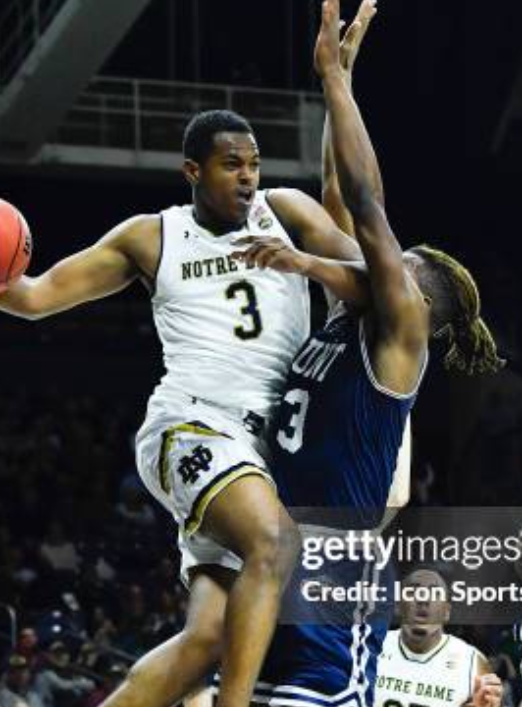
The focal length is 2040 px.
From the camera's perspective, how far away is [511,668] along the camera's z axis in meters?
14.9

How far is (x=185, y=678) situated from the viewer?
5.46m

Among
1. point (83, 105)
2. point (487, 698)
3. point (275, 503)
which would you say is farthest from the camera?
point (83, 105)

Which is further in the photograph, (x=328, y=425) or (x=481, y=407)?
(x=481, y=407)

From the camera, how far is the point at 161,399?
567cm

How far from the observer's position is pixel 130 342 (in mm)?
24926

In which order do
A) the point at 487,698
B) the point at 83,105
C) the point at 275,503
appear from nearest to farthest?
the point at 275,503, the point at 487,698, the point at 83,105

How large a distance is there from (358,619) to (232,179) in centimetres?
128

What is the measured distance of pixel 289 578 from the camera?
542cm

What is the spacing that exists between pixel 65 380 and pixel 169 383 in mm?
18955

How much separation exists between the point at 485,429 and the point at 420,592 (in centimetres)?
1373

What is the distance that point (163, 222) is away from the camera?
227 inches

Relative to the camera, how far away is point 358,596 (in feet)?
18.7

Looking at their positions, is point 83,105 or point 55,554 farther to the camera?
point 83,105

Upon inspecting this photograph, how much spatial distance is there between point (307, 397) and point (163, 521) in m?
15.0

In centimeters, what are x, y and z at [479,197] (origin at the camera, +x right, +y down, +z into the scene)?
(286, -204, 2659)

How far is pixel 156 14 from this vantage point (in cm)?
2524

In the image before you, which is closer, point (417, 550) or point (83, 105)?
point (417, 550)

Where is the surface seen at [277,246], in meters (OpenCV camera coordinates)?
(0.04, -0.27, 5.17)

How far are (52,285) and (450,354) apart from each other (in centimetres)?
122

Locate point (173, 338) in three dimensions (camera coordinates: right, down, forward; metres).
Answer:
(-0.25, -0.04, 5.74)

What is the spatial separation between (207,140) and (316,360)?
26.7 inches

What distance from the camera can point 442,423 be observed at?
82.7 ft
